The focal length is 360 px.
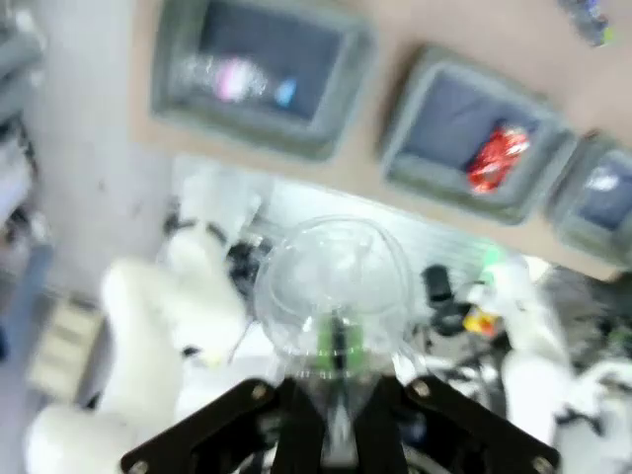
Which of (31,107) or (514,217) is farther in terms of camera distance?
(31,107)

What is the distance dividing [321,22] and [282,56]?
0.252 feet

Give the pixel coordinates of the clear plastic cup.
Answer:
[335, 290]

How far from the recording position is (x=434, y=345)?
1187 millimetres

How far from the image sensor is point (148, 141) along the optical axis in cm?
58.8

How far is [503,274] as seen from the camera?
0.893m

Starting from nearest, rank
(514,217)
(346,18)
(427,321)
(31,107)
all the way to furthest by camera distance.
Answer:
(346,18)
(514,217)
(427,321)
(31,107)

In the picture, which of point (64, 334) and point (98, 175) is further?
point (64, 334)

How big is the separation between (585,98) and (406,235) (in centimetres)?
54.8

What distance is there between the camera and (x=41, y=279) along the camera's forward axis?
2.144 m

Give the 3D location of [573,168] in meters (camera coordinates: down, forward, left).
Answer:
(-0.137, 0.534, -0.467)

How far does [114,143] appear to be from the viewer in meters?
1.600

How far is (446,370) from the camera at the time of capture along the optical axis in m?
1.166

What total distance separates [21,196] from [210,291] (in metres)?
2.117

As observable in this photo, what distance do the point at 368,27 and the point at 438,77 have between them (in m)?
0.135

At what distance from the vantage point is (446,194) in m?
0.578

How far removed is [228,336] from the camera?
0.585 metres

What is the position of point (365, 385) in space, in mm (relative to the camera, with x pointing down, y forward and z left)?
(42, 99, -13)
